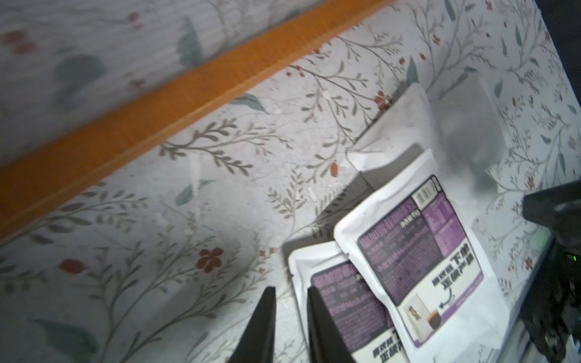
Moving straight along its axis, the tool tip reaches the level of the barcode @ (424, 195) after 68 mm.
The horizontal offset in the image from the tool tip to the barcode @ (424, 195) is 100 mm right.
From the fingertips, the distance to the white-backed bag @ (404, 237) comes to 94 mm.
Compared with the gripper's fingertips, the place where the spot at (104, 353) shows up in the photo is lower.
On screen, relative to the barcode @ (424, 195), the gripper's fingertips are lower.
